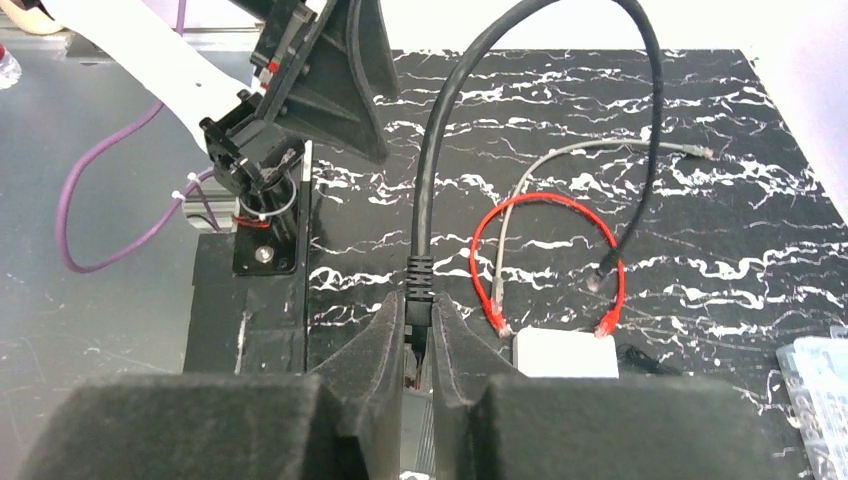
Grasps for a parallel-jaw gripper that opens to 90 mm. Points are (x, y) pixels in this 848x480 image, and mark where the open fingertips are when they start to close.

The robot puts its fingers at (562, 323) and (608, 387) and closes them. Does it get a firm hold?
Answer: Yes

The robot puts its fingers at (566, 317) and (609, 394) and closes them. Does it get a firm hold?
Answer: Yes

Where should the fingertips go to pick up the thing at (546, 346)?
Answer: [[571, 324], [605, 385]]

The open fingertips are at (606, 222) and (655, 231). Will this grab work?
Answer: Yes

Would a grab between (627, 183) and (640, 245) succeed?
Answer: Yes

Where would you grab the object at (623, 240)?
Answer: [[614, 226], [641, 236]]

